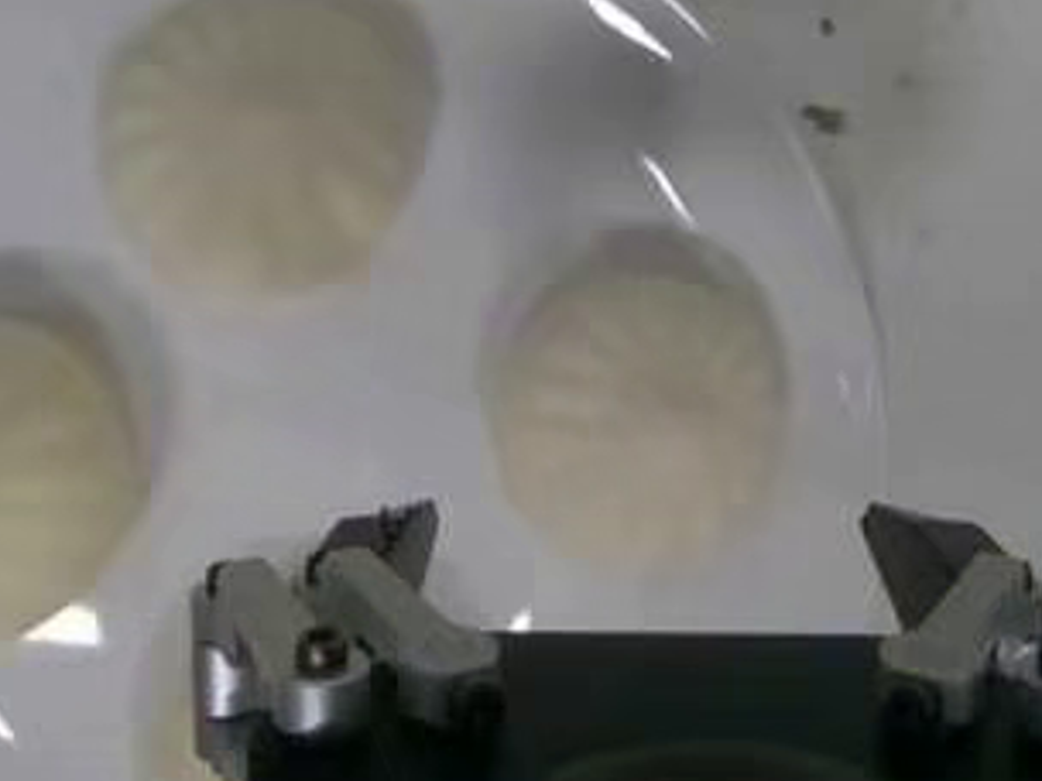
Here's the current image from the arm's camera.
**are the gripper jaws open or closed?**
open

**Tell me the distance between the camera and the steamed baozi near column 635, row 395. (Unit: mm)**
Roughly 321 mm

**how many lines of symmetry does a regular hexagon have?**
A regular hexagon has six lines of symmetry.

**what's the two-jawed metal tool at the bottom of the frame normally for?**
grasping and picking up objects

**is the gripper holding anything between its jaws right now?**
no, nothing gripped

